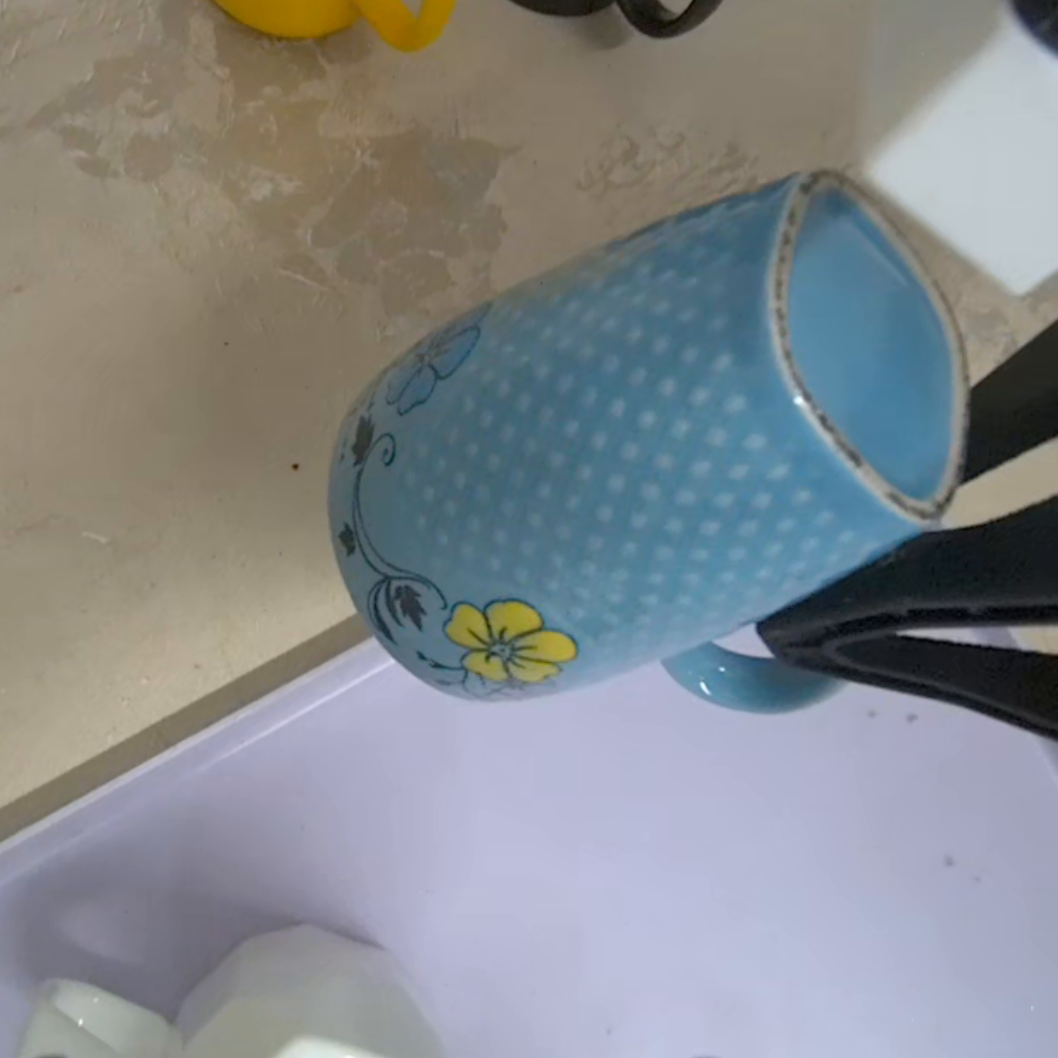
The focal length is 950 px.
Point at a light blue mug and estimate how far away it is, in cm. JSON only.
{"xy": [673, 435], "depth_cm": 13.5}
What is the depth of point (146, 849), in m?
0.285
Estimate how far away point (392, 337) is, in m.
0.340
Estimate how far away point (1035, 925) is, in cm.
31.4
